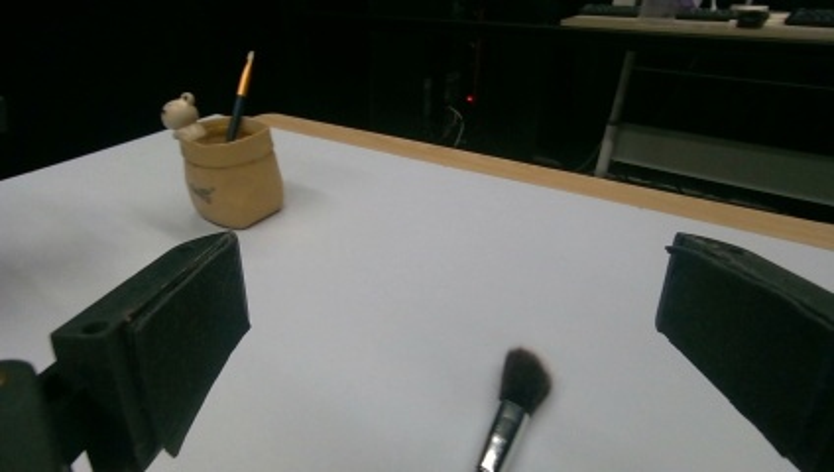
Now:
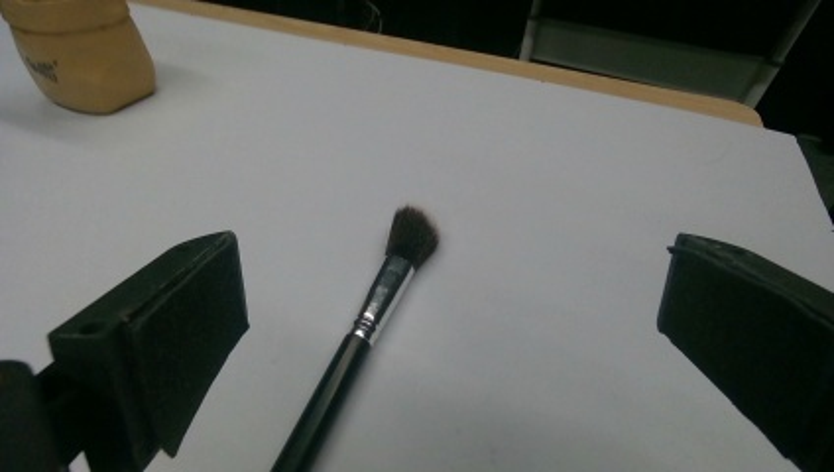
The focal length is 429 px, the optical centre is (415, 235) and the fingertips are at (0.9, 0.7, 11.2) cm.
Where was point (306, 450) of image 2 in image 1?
out of view
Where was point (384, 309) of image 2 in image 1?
[502, 459]
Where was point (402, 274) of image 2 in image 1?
[517, 421]
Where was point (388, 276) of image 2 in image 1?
[504, 424]
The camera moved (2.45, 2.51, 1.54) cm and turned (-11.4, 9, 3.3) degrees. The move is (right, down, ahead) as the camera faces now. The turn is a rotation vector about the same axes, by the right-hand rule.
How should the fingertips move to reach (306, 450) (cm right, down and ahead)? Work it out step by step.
Same point in image 1: out of view, so can't triangulate
Depth ~ 14.2 cm
Right of the camera = (x - centre x) * depth / focal length = (306 - 415) * 14.2 / 429 = -3.6 cm
Down from the camera = (y - centre y) * depth / focal length = (450 - 235) * 14.2 / 429 = 7.1 cm
From the fingertips = (right, down, depth) - fingertips = (-3.6, 7.1, 14.2) - (0.9, 0.7, 11.2) = (-4.5, 6.4, 3.0) cm
Would the fingertips close on that exact spot? no
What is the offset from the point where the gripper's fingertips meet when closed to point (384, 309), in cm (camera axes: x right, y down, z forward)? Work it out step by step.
Same point in image 1: (502, 459)
Lens distortion: small
Corrected for the turn = (502, 459) rotated by (11.4, -9, -3.3) degrees = (439, 353)
Disparity in x = 439 - 384 = 55 px
Pixels from centre = 439 - 415 = 24 px
Depth = (focal length * move right - pixels from centre * move ahead) / disparity = (429 * 2.45 - 24 * 1.54) / 55 = (1051.05 - 36.96) / 55 = 1014.09 / 55 = 18.4 cm
Right of the camera = (x - centre x) * depth / focal length = (384 - 415) * 18.4 / 429 = -1.3 cm
Down from the camera = (y - centre y) * depth / focal length = (309 - 235) * 18.4 / 429 = 3.2 cm
From the fingertips = (right, down, depth) - fingertips = (-1.3, 3.2, 18.4) - (0.9, 0.7, 11.2) = (-2.2, 2.5, 7.2) cm
Would the fingertips close on that exact spot? no
